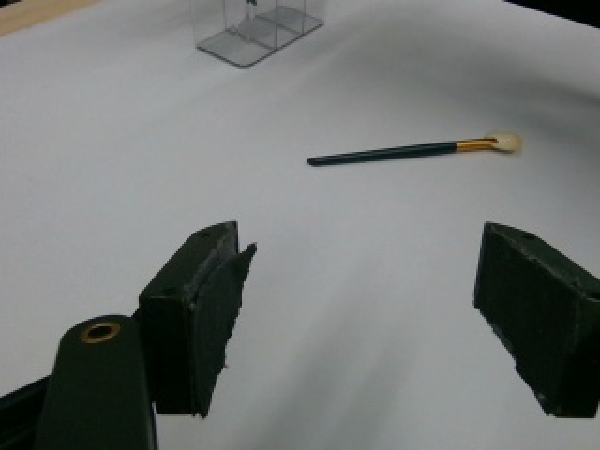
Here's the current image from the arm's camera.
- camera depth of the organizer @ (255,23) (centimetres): 35
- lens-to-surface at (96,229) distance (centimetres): 23
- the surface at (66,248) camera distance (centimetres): 22
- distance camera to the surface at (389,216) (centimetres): 25
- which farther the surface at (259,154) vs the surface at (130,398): surface at (259,154)
